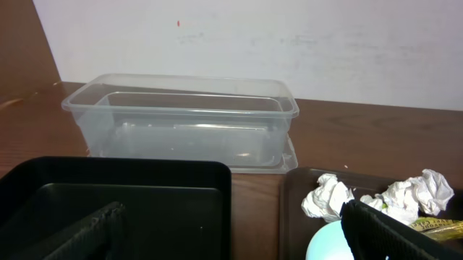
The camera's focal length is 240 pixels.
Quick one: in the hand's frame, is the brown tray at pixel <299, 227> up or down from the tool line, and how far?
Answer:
down 0.152 m
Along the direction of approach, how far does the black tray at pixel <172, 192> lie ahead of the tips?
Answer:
0.176 m
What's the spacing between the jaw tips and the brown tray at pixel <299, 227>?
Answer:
0.213 m
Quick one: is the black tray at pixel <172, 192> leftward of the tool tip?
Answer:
yes
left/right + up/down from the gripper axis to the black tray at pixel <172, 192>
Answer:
left 0.081 m, down 0.142 m
